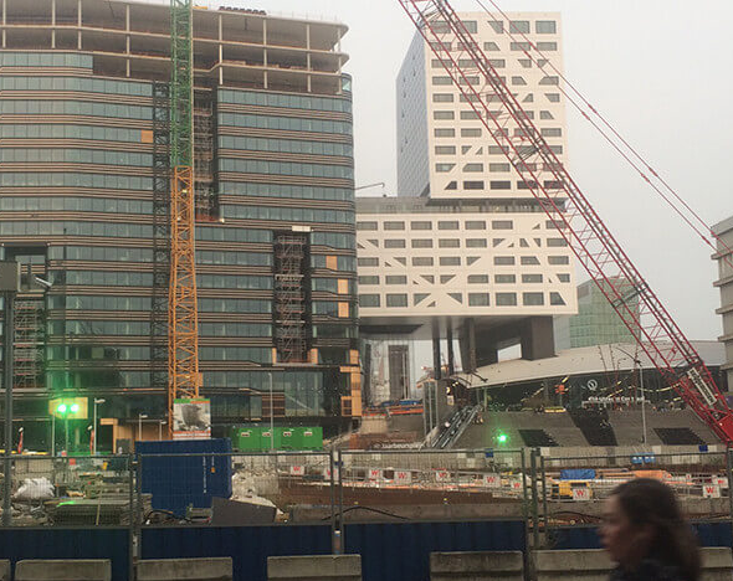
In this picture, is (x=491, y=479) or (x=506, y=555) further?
(x=491, y=479)

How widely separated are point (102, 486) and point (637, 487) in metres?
20.6

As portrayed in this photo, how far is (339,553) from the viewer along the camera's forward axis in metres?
11.6

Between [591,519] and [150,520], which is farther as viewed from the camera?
[150,520]

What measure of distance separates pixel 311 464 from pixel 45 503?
990cm

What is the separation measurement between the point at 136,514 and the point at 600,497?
24.9ft

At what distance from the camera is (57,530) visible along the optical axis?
11479mm

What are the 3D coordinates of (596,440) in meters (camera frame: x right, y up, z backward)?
(16.15, -10.54, -70.49)

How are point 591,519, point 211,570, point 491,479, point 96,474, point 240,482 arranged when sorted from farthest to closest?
point 240,482
point 491,479
point 96,474
point 591,519
point 211,570

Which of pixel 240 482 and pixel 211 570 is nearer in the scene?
pixel 211 570

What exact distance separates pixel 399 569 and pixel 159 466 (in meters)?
14.7

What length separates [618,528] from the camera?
2.93 metres

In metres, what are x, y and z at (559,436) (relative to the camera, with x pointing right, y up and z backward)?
(13.63, -10.35, -70.89)

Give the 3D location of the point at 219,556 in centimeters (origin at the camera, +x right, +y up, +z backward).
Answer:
(-170, -307, -1135)

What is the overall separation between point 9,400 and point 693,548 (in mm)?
17748

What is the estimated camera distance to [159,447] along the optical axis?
31.1 m

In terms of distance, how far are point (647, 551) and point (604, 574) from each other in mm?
8781

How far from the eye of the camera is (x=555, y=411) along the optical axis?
77498 millimetres

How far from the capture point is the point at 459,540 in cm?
1160

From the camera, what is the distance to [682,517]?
9.40 ft

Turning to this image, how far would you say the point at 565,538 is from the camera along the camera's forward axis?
11924 mm

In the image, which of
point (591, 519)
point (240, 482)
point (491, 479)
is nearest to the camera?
point (591, 519)

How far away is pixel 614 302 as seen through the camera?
63.7m
